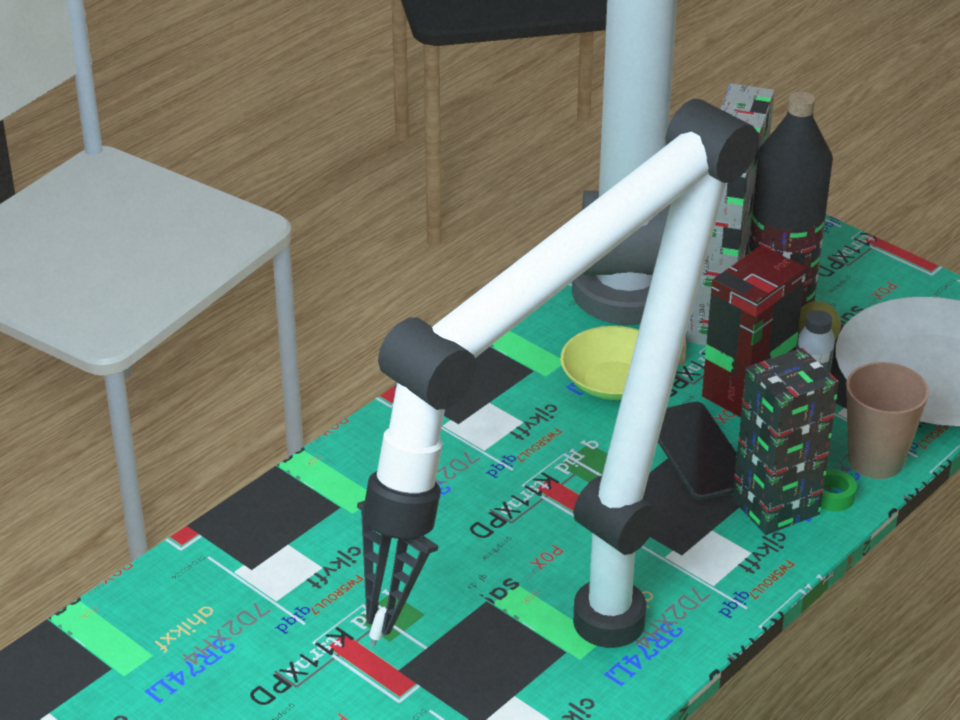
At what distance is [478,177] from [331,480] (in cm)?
182.7

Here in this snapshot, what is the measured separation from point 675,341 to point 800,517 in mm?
416

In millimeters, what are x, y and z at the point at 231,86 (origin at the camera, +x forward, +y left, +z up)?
(4356, 526, 579)

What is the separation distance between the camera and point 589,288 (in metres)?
2.564

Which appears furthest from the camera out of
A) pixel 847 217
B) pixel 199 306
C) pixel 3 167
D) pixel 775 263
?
pixel 847 217

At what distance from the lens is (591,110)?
14.052ft

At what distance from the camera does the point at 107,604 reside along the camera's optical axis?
2.178 m

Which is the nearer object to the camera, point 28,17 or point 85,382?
point 28,17

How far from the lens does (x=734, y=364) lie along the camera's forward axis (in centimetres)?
238.5

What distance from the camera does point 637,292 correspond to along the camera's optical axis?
8.390 ft

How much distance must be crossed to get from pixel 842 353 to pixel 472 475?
0.489m

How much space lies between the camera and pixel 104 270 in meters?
3.048

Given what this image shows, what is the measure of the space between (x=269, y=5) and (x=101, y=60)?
422mm

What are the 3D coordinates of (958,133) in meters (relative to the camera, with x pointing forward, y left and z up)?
(4.215, -0.980, 0.464)

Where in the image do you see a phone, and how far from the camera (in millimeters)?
(698, 450), 2363 millimeters

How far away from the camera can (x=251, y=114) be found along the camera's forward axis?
168.03 inches

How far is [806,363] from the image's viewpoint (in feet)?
7.198

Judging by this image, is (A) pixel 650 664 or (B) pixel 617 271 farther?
(B) pixel 617 271
